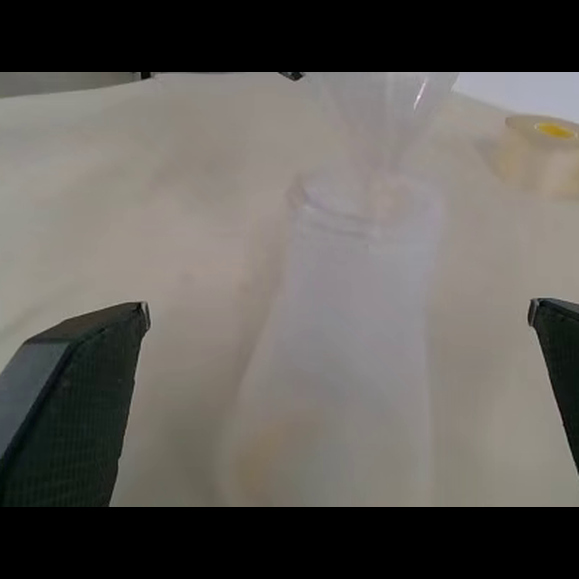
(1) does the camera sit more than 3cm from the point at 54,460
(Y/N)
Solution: Y
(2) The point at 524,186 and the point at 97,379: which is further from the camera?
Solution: point at 524,186
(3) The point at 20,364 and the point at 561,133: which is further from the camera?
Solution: point at 561,133
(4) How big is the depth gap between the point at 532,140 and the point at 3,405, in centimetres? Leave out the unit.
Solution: 44.8
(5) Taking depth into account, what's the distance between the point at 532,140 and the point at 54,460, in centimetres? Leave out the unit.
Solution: 53.9
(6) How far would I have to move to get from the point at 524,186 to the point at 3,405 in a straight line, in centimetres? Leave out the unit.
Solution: 50.8
